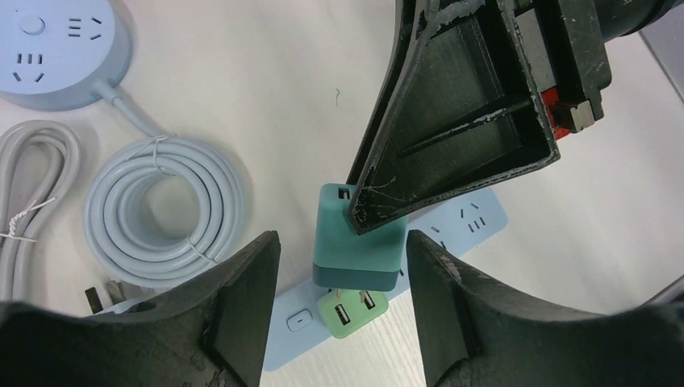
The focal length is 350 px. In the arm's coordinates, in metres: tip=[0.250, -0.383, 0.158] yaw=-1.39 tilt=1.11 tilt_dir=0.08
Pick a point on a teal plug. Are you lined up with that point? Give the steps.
Teal plug: pixel (357, 260)
Spot straight below the gripper: (338, 240)
Error right in the picture ≈ 0.010 m
Error up in the picture ≈ -0.009 m
Picture right, in the arm's axes = (cos(yaw), sin(yaw)) = (cos(-1.39), sin(-1.39)) = (0.180, -0.984)
Picture up, in the arm's axes = (-sin(yaw), cos(yaw)) = (0.984, 0.180)
Move = error right · picture right + error up · picture up = 0.010 · (0.180, -0.984) + (-0.009) · (0.984, 0.180) = (-0.007, -0.011) m
New position = tip + move = (0.250, -0.383) + (-0.007, -0.011) = (0.243, -0.394) m
Distance to move = √((-0.007)² + (-0.011)²) = 0.013 m
Lined up (within 0.02 m)? 0.013 < 0.02, so yes
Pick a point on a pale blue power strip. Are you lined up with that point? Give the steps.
Pale blue power strip: pixel (461, 222)
Spot straight below the gripper: (338, 240)
Error right in the picture ≈ 0.123 m
Error up in the picture ≈ 0.025 m
Picture right, in the arm's axes = (cos(yaw), sin(yaw)) = (cos(-1.39), sin(-1.39)) = (0.180, -0.984)
Picture up, in the arm's axes = (-sin(yaw), cos(yaw)) = (0.984, 0.180)
Move = error right · picture right + error up · picture up = 0.123 · (0.180, -0.984) + 0.025 · (0.984, 0.180) = (0.047, -0.117) m
New position = tip + move = (0.250, -0.383) + (0.047, -0.117) = (0.297, -0.500) m
Distance to move = √(0.047² + (-0.117)²) = 0.126 m
Lined up (within 0.02 m)? 0.126 ≥ 0.02, so no
